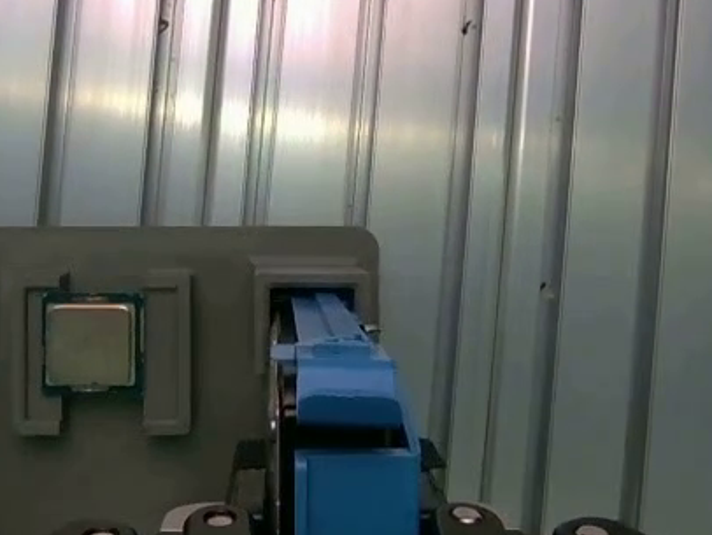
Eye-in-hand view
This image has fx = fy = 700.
Measured across, the small square CPU chip comes to 3.4 cm.
The camera sees the small square CPU chip at a depth of 25.0 cm.
